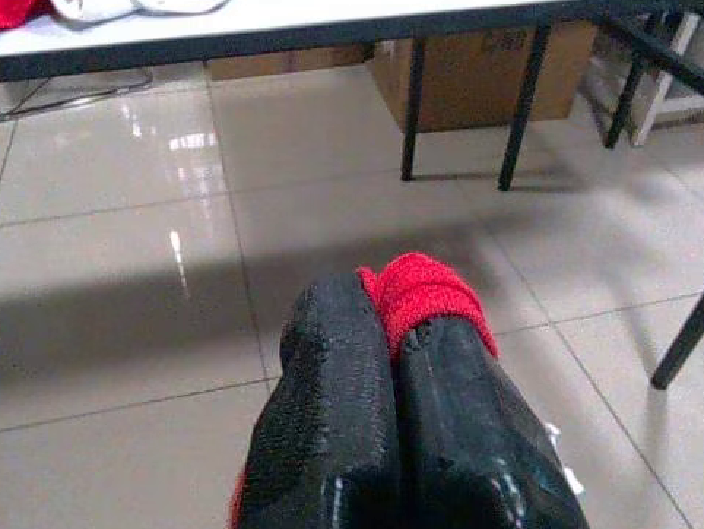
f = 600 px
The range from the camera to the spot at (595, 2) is 45.0 cm.
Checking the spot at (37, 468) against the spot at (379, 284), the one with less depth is the spot at (379, 284).
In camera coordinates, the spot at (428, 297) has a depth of 8.0 cm.
